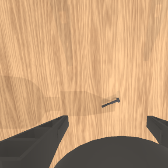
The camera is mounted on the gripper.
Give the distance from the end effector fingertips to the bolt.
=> 4.0 centimetres.
